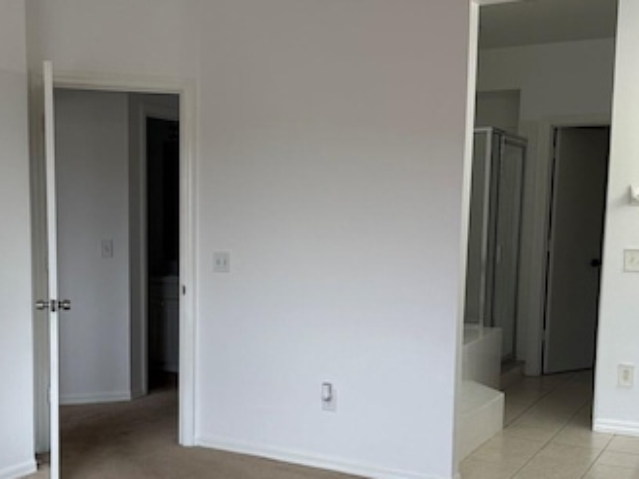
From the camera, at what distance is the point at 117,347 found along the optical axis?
17.7 ft

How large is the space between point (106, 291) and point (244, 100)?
181 cm

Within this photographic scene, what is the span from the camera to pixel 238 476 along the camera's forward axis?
3.92m

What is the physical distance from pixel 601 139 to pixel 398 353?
385cm

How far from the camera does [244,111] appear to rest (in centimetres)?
425

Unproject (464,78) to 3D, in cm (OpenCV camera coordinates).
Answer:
(62, -69, 377)

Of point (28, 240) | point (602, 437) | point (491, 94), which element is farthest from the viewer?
point (491, 94)

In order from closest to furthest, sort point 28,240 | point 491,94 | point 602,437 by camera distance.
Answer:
point 28,240, point 602,437, point 491,94

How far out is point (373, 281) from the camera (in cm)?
397

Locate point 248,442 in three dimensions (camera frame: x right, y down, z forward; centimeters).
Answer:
(-37, 107, 430)

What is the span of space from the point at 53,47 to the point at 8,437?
1.90 metres

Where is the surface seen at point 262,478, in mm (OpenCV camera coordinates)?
(-275, 1146, 3913)

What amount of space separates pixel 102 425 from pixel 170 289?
5.65 feet

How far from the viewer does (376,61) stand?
3947 millimetres

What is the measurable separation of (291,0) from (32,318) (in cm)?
198

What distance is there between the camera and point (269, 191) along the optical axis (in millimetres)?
4202

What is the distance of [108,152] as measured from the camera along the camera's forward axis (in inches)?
209

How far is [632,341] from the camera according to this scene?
5.09m

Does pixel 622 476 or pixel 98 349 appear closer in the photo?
pixel 622 476

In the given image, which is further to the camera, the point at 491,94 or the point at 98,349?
the point at 491,94

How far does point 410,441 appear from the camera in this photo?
12.9 ft

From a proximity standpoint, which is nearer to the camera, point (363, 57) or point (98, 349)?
point (363, 57)

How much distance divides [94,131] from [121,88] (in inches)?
44.8
